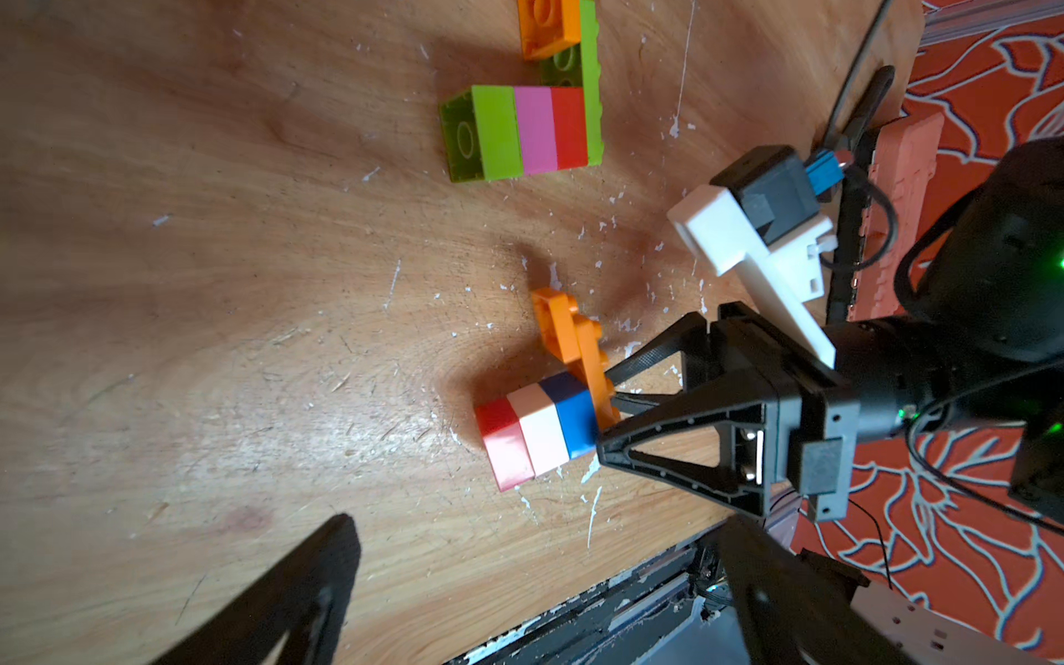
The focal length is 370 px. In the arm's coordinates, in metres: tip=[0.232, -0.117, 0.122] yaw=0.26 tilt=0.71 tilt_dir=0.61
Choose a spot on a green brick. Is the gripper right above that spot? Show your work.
Green brick: pixel (593, 158)
Going straight down, the gripper lands at: (396, 390)
Gap right in the picture ≈ 0.092 m
Gap up in the picture ≈ 0.100 m
Picture right, in the arm's axes = (cos(yaw), sin(yaw)) = (cos(0.26), sin(0.26)) = (0.966, 0.257)
Picture up, in the arm's axes = (-sin(yaw), cos(yaw)) = (-0.257, 0.966)
Move = gap right × picture right + gap up × picture up = 0.092 × (0.966, 0.257) + 0.100 × (-0.257, 0.966) = (0.063, 0.120) m
Goal = tip + move = (0.232, -0.117) + (0.063, 0.120) = (0.295, 0.003) m
Length of the move = √(0.063² + 0.120²) = 0.136 m
Lined up (within 0.02 m)? 0.136 ≥ 0.02, so no
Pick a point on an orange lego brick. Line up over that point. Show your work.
Orange lego brick: pixel (563, 33)
Going straight down, the gripper lands at: (396, 390)
Gap right in the picture ≈ 0.074 m
Gap up in the picture ≈ 0.146 m
Picture right, in the arm's axes = (cos(yaw), sin(yaw)) = (cos(0.26), sin(0.26)) = (0.966, 0.257)
Picture up, in the arm's axes = (-sin(yaw), cos(yaw)) = (-0.257, 0.966)
Move = gap right × picture right + gap up × picture up = 0.074 × (0.966, 0.257) + 0.146 × (-0.257, 0.966) = (0.034, 0.160) m
Goal = tip + move = (0.232, -0.117) + (0.034, 0.160) = (0.266, 0.043) m
Length of the move = √(0.034² + 0.160²) = 0.164 m
Lined up before moving (within 0.02 m)? 0.164 ≥ 0.02, so no
